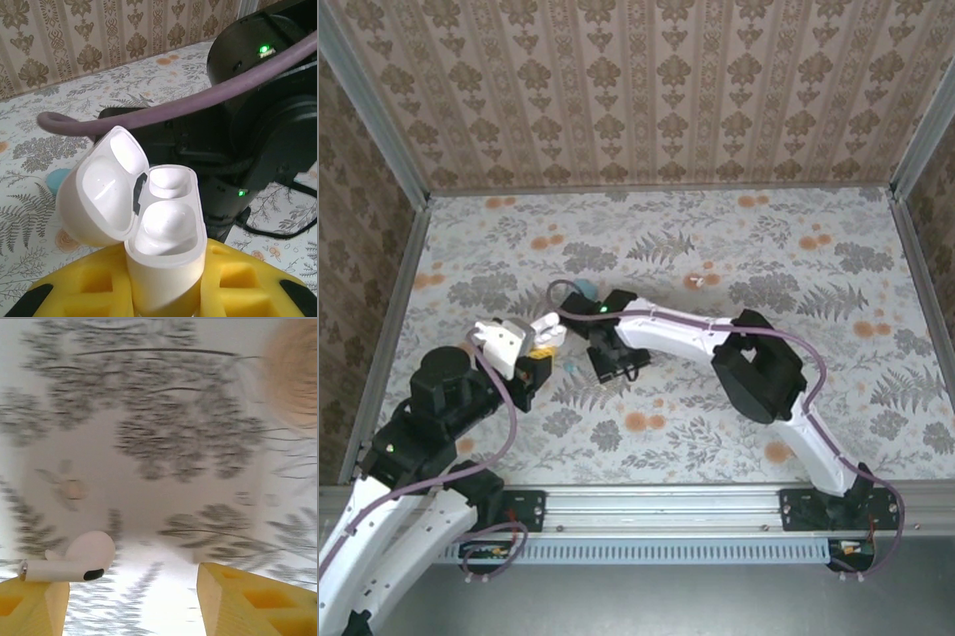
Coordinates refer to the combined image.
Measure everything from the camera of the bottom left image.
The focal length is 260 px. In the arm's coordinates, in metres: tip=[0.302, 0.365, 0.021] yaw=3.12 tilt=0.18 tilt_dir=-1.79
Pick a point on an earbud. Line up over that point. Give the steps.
Earbud: pixel (71, 561)
Going straight down, the gripper lands at: (133, 564)
Offset right in the image ≈ -0.019 m
Offset up in the image ≈ 0.014 m
Image right, in the arm's axes = (cos(yaw), sin(yaw)) = (cos(3.12), sin(3.12)) = (-1.000, 0.022)
Image up, in the arm's axes = (-sin(yaw), cos(yaw)) = (-0.022, -1.000)
Move = offset right × image right + offset up × image up = -0.019 × (-1.000, 0.022) + 0.014 × (-0.022, -1.000) = (0.019, -0.014) m
Target = tip + move = (0.302, 0.365) + (0.019, -0.014) = (0.321, 0.351) m
Distance to move = √(0.019² + (-0.014)²) = 0.024 m
Lined up already (within 0.02 m)? 0.024 ≥ 0.02, so no
